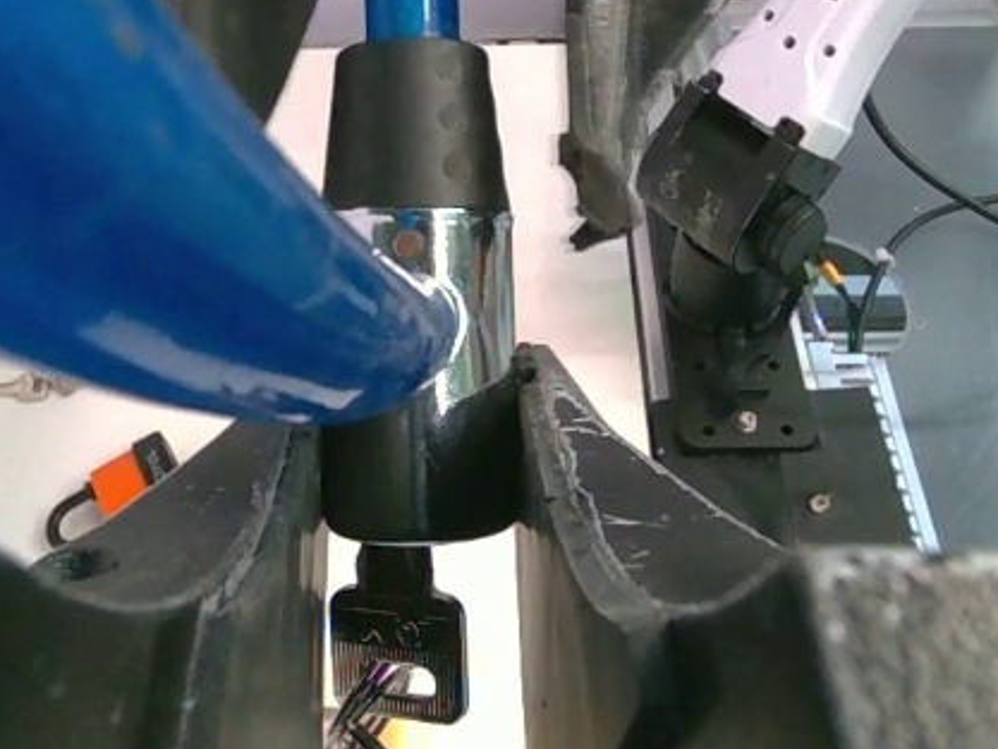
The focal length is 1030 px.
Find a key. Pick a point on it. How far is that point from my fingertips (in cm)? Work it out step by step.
Where the fingertips would meet: at (430, 363), depth ≈ 14.9 cm
Key: at (396, 620), depth ≈ 11.6 cm
Forward = object depth − fingertip depth = 11.6 − 14.9 = -3.3 cm
Right of the fingertips ≈ -0.4 cm
Down from the fingertips ≈ 2.5 cm
Distance = √(forward² + right² + down²) = √((-3.3)² + (-0.4)² + 2.5²) = 4.2 cm
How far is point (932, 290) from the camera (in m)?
0.59
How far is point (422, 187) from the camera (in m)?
0.12
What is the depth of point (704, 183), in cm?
49.3
